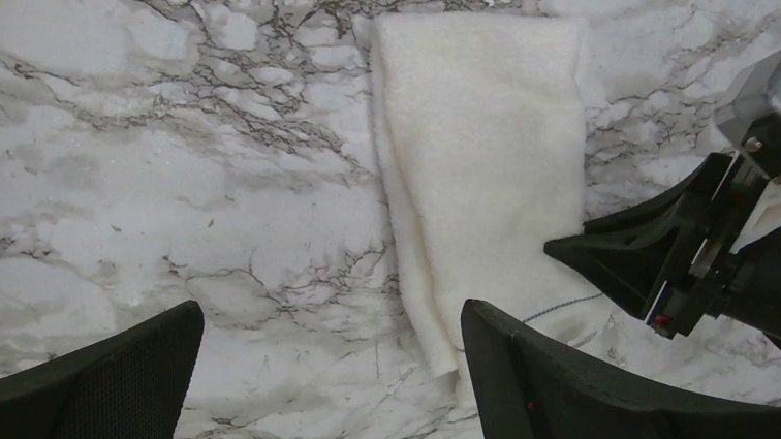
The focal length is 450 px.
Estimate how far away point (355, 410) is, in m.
0.343
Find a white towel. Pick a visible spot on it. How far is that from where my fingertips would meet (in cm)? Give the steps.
Where the fingertips would meet: at (331, 309), depth ≈ 14.9 cm
White towel: at (478, 72), depth ≈ 29.9 cm
Forward = object depth - fingertip depth = 29.9 - 14.9 = 15.0 cm
Right of the fingertips ≈ 9.1 cm
Down from the fingertips ≈ -14.0 cm
Straight-line distance = sqrt(forward^2 + right^2 + down^2) = sqrt(15.0^2 + 9.1^2 + (-14.0)^2) = 22.4 cm
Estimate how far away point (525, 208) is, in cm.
32.0
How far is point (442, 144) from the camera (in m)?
0.297
